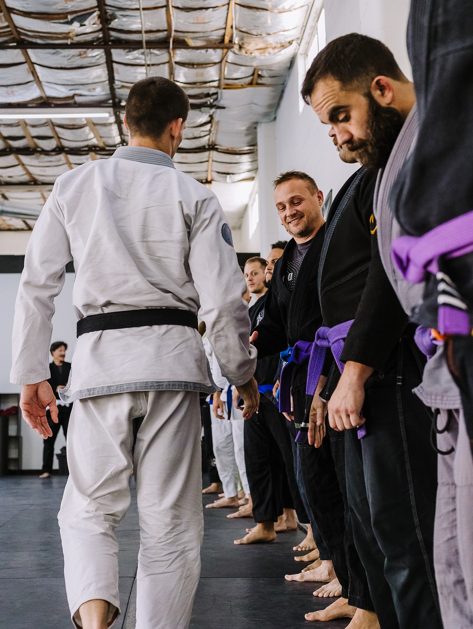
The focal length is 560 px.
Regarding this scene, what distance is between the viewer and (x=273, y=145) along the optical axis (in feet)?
25.6

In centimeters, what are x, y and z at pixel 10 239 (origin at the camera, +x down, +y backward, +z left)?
(-169, -1270, 508)

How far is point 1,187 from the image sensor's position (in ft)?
32.8

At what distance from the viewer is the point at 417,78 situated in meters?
0.72

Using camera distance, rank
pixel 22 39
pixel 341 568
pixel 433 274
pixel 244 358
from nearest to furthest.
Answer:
pixel 433 274, pixel 244 358, pixel 341 568, pixel 22 39

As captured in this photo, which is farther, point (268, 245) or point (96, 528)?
point (268, 245)

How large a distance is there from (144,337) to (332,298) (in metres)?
0.49

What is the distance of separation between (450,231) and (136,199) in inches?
40.5

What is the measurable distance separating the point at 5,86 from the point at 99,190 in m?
6.19

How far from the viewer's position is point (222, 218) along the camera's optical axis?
158cm

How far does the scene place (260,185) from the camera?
7.88 m

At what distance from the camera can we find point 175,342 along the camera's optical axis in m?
1.46

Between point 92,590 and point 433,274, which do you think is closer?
point 433,274

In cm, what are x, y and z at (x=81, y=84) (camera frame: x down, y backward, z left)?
(-274, -672, 184)

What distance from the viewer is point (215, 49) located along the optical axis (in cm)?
617

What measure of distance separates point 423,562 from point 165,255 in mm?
941

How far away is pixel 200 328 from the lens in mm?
4531

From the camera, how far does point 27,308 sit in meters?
1.50

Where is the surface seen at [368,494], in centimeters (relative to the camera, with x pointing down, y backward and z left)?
(38, -118, -28)

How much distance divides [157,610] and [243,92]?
6.82m

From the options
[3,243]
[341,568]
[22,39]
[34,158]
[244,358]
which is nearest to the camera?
[244,358]

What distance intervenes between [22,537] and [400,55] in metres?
3.49

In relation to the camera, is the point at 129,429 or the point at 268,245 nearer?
the point at 129,429
